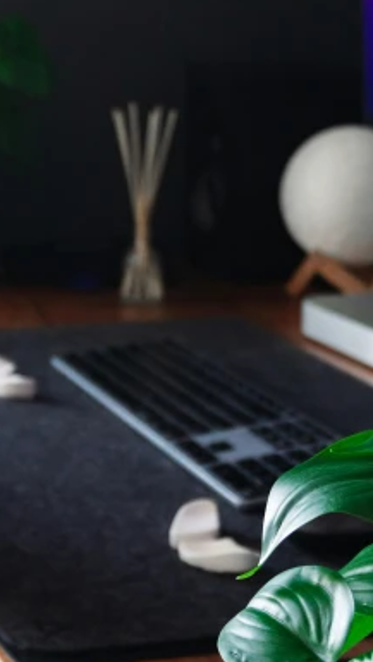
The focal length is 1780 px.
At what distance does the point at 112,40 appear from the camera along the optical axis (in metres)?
2.33

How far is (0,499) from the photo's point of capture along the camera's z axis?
123 centimetres

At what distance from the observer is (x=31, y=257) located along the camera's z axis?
2.17m

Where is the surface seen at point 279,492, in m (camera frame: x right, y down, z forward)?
(0.03, 0.05, 0.57)

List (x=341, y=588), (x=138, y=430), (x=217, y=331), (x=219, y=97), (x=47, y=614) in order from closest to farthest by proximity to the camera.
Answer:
(x=341, y=588)
(x=47, y=614)
(x=138, y=430)
(x=217, y=331)
(x=219, y=97)

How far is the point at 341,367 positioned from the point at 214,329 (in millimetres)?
202

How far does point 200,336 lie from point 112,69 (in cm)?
63

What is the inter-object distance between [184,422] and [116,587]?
0.38 meters

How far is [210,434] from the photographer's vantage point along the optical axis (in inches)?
54.2

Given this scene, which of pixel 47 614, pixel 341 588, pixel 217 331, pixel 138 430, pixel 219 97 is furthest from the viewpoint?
pixel 219 97

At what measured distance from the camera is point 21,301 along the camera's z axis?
6.76ft

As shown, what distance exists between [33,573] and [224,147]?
1.18m

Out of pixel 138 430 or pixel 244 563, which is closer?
pixel 244 563

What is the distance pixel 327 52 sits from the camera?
95.6 inches

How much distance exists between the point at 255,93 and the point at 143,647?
1309 mm

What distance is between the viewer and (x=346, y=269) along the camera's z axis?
6.90 feet

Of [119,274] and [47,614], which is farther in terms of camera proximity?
[119,274]

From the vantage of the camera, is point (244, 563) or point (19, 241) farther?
point (19, 241)

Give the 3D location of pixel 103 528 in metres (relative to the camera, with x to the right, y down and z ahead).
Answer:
(-0.05, 0.13, 1.17)

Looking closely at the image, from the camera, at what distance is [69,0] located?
7.58ft

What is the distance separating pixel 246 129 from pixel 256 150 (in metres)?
0.03

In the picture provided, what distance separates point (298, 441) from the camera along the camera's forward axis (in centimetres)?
135

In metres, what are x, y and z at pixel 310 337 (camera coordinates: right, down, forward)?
(0.13, 0.01, 1.84)
